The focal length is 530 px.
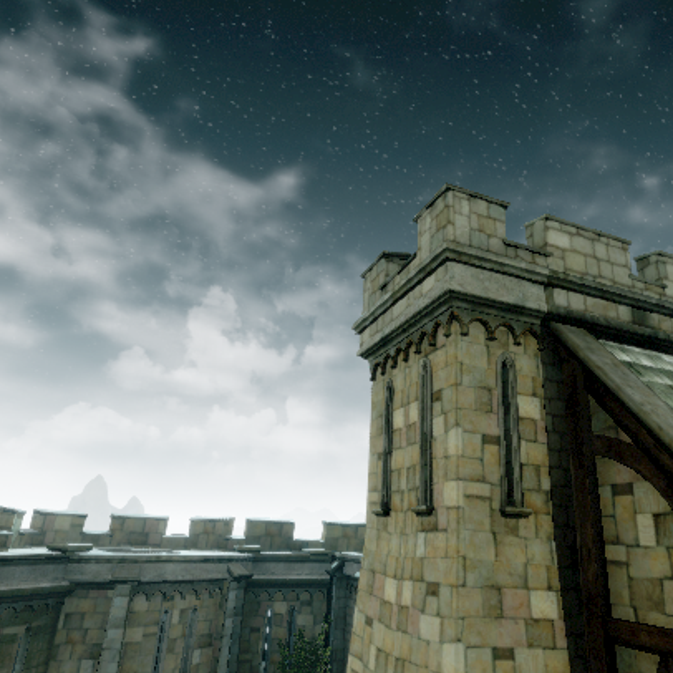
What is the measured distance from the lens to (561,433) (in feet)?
28.3

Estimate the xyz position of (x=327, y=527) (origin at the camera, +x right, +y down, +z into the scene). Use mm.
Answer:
(-296, 9699, 27135)

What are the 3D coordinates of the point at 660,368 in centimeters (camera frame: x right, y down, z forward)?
(599, 60, 920)

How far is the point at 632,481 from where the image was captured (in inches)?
287

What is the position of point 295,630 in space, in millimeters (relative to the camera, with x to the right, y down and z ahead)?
(-1507, 11959, 21961)

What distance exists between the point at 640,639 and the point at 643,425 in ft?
9.19

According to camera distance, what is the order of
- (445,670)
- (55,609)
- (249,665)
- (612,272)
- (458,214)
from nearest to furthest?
1. (445,670)
2. (458,214)
3. (612,272)
4. (55,609)
5. (249,665)

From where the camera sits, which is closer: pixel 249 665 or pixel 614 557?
pixel 614 557

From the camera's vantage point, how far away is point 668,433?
6.68m

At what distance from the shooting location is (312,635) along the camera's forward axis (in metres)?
22.1

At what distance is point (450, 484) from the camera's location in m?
7.92

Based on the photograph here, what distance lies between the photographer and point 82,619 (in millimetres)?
17940

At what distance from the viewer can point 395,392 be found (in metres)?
10.4

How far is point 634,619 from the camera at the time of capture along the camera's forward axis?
692 cm

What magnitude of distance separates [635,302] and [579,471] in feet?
12.7

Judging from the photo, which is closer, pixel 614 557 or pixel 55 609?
pixel 614 557

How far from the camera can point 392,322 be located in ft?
34.7

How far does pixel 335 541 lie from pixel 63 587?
12.9 meters

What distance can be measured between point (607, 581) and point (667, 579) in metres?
1.02

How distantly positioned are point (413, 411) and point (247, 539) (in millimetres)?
19018

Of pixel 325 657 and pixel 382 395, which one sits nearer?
pixel 382 395

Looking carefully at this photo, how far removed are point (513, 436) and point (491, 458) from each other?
58cm

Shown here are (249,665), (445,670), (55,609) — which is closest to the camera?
(445,670)
